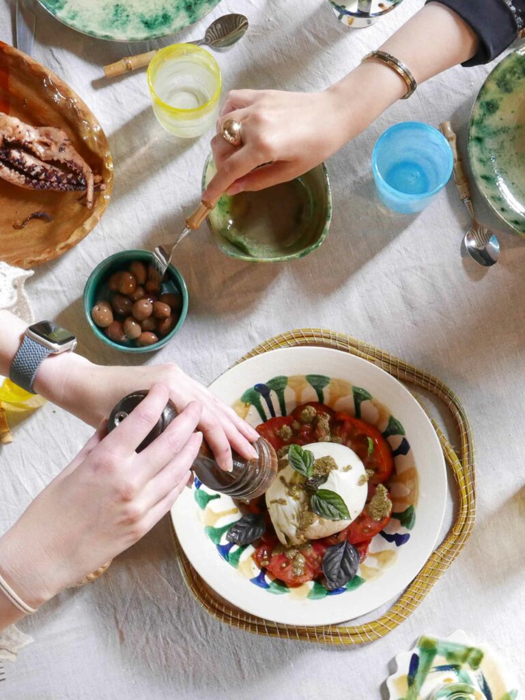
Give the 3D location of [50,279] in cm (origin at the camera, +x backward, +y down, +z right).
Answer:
(-99, -11, -33)

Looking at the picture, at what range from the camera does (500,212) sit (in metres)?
0.94

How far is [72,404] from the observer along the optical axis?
0.80 m

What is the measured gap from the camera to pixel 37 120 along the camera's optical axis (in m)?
0.95

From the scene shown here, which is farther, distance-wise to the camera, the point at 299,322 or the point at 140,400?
the point at 299,322

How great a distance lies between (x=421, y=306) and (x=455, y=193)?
18 cm

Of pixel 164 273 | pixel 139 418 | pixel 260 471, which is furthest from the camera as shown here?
pixel 164 273

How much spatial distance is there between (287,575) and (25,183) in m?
0.66

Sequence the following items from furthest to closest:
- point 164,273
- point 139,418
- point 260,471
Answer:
1. point 164,273
2. point 260,471
3. point 139,418

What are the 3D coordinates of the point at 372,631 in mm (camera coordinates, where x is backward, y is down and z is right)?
(-920, 402, 157)

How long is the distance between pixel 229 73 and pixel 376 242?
1.18 ft

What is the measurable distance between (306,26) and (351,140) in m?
0.20

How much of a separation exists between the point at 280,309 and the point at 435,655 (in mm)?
564

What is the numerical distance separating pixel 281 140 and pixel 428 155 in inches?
11.8

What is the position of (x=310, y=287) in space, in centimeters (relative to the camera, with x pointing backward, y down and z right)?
(-100, -10, 8)

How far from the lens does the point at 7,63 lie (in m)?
0.92

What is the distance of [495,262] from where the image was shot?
1.01m

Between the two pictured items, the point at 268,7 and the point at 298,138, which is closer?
the point at 298,138

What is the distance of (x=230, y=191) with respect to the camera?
860 millimetres

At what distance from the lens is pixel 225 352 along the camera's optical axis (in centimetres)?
100

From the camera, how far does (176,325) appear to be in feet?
3.09

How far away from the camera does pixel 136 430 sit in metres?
0.62
